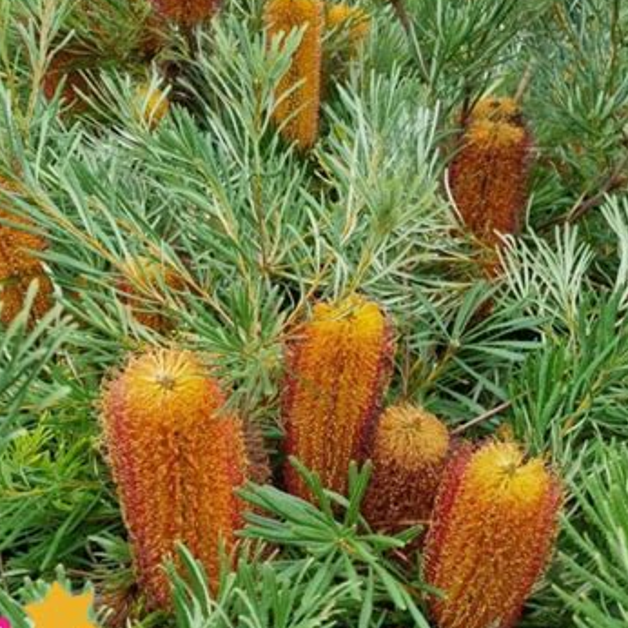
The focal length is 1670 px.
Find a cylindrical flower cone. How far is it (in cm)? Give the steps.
Location: (175, 463)
Edges: (162, 349), (169, 601)
Apparent span = sqrt((169 - 162)^2 + (601 - 349)^2) = 252 px
Real span ≈ 14.0 cm
Distance from the camera = focal length * real span / apparent span = 1670 * 14.0 / 252 = 92.8 cm
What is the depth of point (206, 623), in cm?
83.1
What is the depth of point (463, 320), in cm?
114.4
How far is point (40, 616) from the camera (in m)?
0.809
